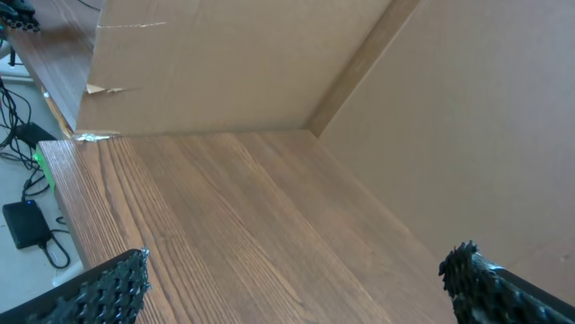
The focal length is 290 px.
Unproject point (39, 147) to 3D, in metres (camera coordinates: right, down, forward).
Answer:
(-0.418, -0.026, 0.484)

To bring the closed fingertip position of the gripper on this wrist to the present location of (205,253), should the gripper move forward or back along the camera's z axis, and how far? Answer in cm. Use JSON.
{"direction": "forward", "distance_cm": 39.2}

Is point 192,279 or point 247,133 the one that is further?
point 247,133

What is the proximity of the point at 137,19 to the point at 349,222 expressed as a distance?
0.637m

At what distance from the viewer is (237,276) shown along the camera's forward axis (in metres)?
0.485

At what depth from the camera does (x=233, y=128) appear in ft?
2.695

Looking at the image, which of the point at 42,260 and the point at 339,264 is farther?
the point at 42,260

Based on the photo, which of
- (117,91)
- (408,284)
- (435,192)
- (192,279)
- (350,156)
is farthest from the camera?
(350,156)

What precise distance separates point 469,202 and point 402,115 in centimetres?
31.3

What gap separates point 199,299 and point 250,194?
0.877ft

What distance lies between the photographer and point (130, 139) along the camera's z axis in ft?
1.947

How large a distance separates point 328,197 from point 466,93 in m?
0.477

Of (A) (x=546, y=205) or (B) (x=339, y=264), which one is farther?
(A) (x=546, y=205)

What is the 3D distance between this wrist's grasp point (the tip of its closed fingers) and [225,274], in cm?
42.2

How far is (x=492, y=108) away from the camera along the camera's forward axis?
765 millimetres

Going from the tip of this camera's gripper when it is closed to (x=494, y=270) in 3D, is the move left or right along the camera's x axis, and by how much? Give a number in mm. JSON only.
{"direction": "right", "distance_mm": 56}

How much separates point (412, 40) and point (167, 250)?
860 millimetres

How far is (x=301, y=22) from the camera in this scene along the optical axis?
2.265 ft

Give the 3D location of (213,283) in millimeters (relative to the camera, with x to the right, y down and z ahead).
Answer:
(-117, 189, 454)

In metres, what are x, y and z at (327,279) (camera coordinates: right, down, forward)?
(0.078, 0.232, 0.581)

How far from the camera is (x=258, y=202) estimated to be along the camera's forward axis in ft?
2.130

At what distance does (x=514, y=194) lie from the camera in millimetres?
751

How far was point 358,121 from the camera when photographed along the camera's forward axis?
3.249ft

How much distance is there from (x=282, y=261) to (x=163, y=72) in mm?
422

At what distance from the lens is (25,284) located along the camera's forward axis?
3.396 ft

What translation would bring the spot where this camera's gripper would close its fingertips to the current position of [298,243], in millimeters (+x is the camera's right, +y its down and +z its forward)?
(23, 136, 521)

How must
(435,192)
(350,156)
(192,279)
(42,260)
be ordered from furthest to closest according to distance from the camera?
(42,260)
(350,156)
(435,192)
(192,279)
